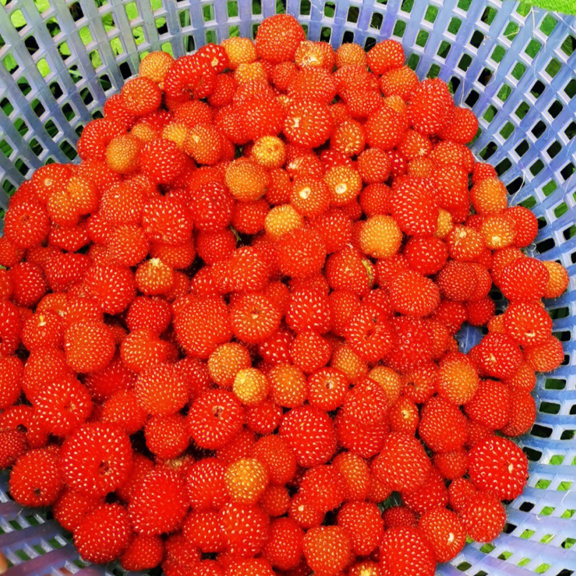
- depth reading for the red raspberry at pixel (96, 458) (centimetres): 32.0
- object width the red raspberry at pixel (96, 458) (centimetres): 2.0
